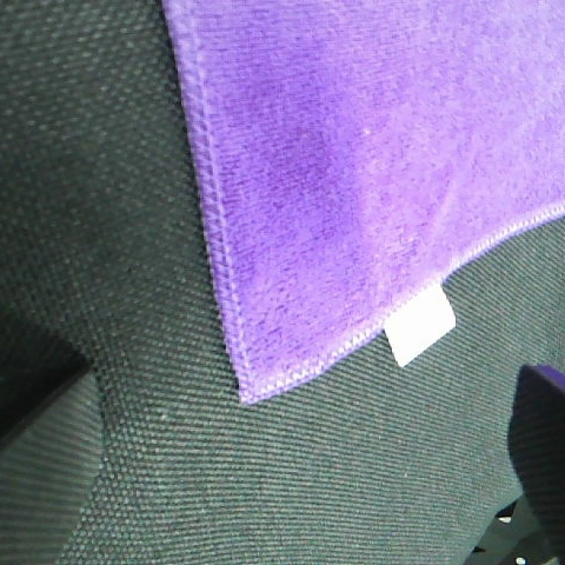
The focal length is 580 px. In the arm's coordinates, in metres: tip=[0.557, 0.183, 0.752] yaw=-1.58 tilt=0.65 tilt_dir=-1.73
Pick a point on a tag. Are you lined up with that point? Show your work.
Tag: pixel (420, 326)
Spot straight below the gripper: (234, 347)
Offset right in the image ~ 0.074 m
Offset up in the image ~ -0.022 m (as if seen from straight overhead; perspective puts the point's pixel above the landing spot)
Image right, in the arm's axes = (cos(yaw), sin(yaw)) = (cos(-1.58), sin(-1.58)) = (-0.009, -1.000)
Image up, in the arm's axes = (-sin(yaw), cos(yaw)) = (1.000, -0.009)
Move = offset right * image right + offset up * image up = 0.074 * (-0.009, -1.000) + (-0.022) * (1.000, -0.009) = (-0.023, -0.074) m
Goal = tip + move = (0.557, 0.183) + (-0.023, -0.074) = (0.534, 0.109) m
Length of the move = sqrt((-0.023)**2 + (-0.074)**2) = 0.077 m
Lined up (within 0.02 m)? 0.077 >= 0.02, so no
